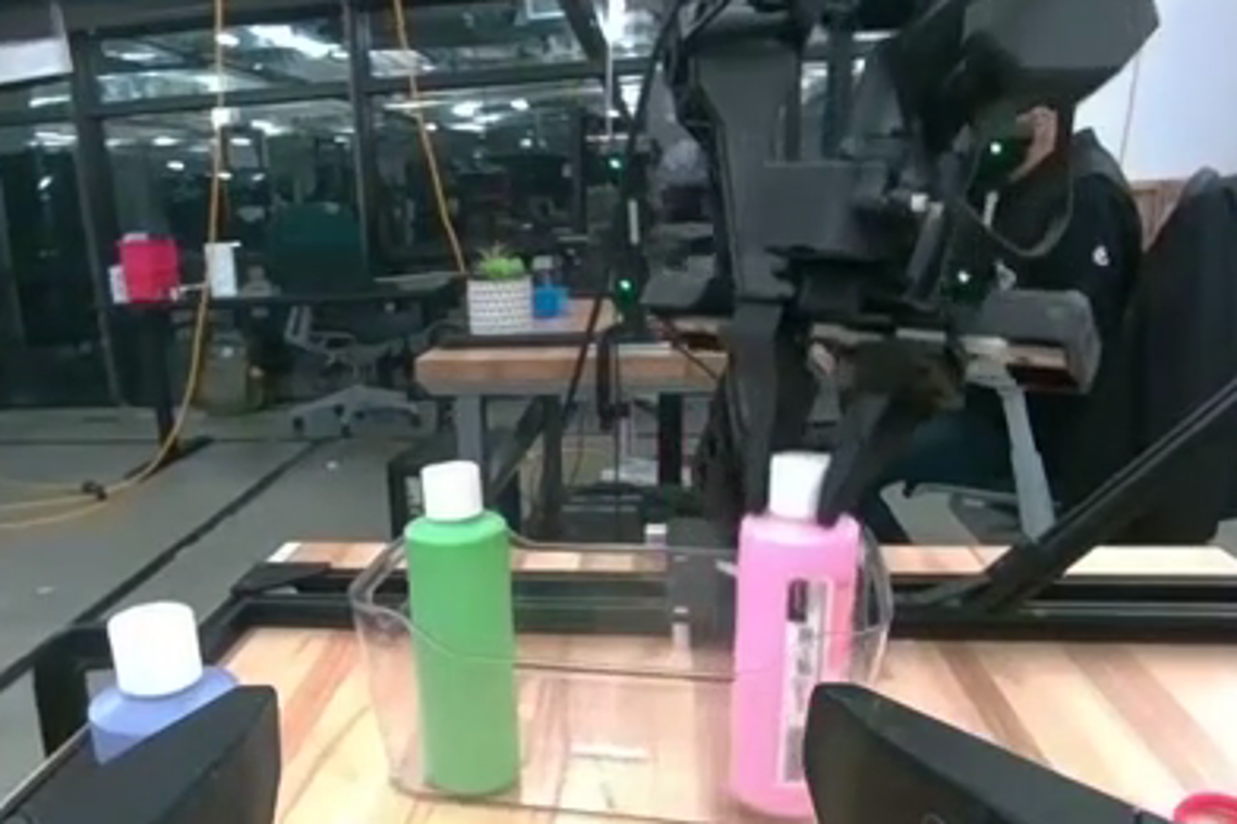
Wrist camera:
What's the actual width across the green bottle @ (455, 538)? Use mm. 47 mm.
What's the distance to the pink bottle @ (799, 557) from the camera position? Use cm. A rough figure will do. 42 cm.
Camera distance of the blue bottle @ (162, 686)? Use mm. 326 mm.
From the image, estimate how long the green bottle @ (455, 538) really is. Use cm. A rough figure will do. 17 cm.
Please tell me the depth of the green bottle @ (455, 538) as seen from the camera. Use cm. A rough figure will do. 47 cm.
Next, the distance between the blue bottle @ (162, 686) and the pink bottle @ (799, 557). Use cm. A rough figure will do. 26 cm.
